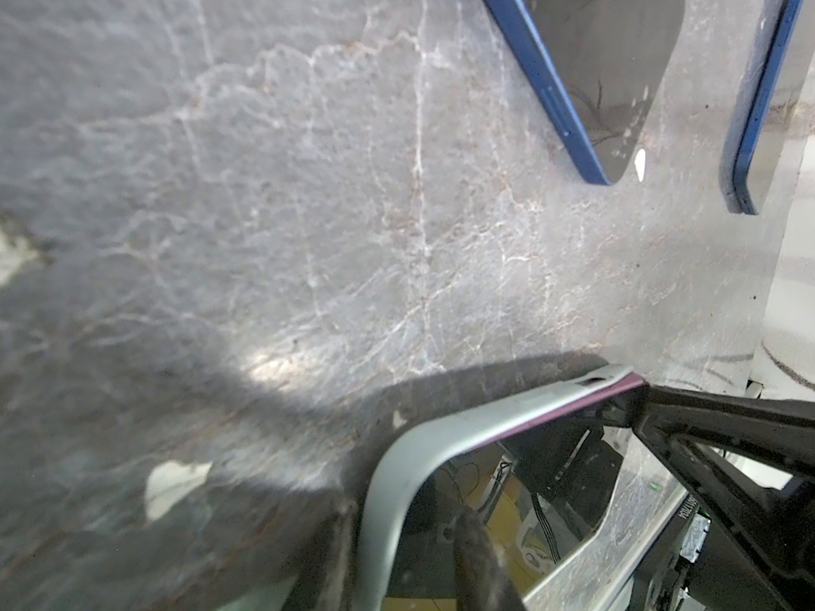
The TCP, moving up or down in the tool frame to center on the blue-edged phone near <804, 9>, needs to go 11 cm up.
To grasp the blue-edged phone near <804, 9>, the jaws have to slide right.
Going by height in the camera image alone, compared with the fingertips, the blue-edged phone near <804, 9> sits higher.
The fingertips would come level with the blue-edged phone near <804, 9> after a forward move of 24 cm.
